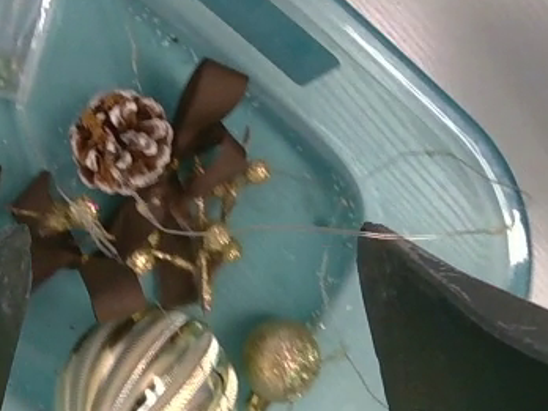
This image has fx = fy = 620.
Q: Measured from the gripper's fingertips, which is closer: the glittery gold ball at [281, 348] or the pine cone?
A: The pine cone
Q: What direction should the gripper shift laterally to get closer to the silver ribbed ball at [148, 383]?
A: Left
Q: The silver ribbed ball at [148, 383] doesn't move. Which direction in the frame, up or down, does the pine cone have to travel to reach it?
A: Down
